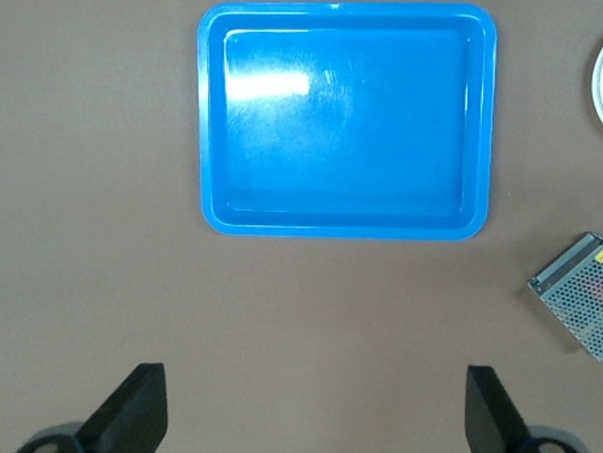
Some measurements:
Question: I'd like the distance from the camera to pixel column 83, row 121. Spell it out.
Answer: six hundred forty-one millimetres

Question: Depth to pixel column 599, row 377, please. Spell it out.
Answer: six hundred twenty-one millimetres

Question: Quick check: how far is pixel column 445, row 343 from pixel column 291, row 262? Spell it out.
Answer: two hundred nineteen millimetres

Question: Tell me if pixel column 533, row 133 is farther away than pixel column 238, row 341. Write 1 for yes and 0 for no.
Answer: 0

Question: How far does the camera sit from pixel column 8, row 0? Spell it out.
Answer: six hundred twenty-two millimetres

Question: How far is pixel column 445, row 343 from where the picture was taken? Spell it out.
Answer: six hundred thirty-seven millimetres

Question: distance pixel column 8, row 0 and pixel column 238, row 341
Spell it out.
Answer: four hundred ninety-eight millimetres

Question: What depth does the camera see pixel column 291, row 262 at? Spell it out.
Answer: six hundred forty-two millimetres

